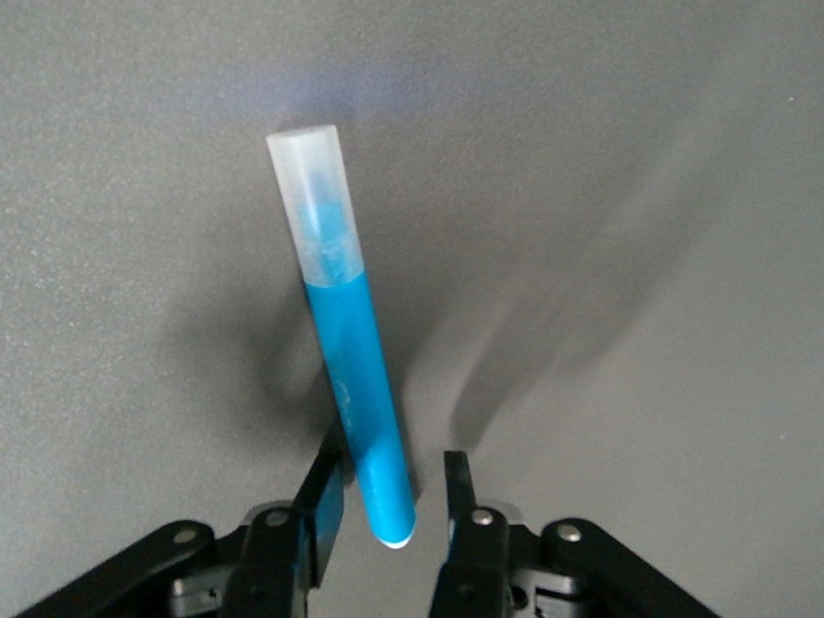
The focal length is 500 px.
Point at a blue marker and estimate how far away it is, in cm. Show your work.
Location: (350, 402)
Endpoints: (321, 345), (377, 331)
Apparent size = √((377 - 321)² + (345 - 331)²) = 58 px
True size ≈ 1.6 cm
Distance = focal length × true size / apparent size = 500 × 1.6 / 58 = 13.8 cm
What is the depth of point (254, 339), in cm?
13.4
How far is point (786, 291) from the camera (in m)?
0.188
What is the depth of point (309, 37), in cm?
10.9
